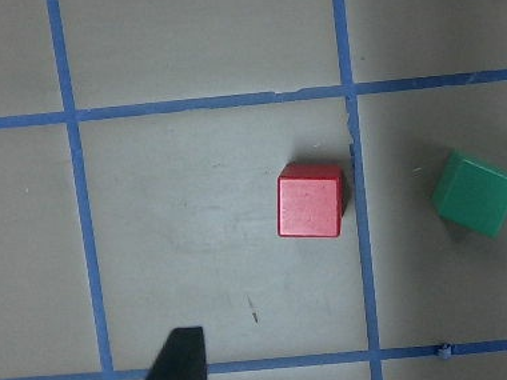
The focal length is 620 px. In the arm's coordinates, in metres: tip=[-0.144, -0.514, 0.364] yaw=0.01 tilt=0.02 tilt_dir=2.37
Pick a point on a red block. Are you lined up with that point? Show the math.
Red block: pixel (308, 187)
Spot straight below the gripper: (365, 139)
Offset right in the image ≈ -0.045 m
Offset up in the image ≈ -0.029 m
Image right, in the arm's axes = (cos(yaw), sin(yaw)) = (cos(0.01), sin(0.01)) = (1.000, 0.010)
Image up, in the arm's axes = (-sin(yaw), cos(yaw)) = (-0.010, 1.000)
Move = offset right × image right + offset up × image up = -0.045 × (1.000, 0.010) + (-0.029) × (-0.010, 1.000) = (-0.045, -0.029) m
Target = tip + move = (-0.144, -0.514) + (-0.045, -0.029) = (-0.189, -0.543) m
Distance to move = √((-0.045)² + (-0.029)²) = 0.054 m
Lined up (within 0.02 m)? 0.054 ≥ 0.02, so no
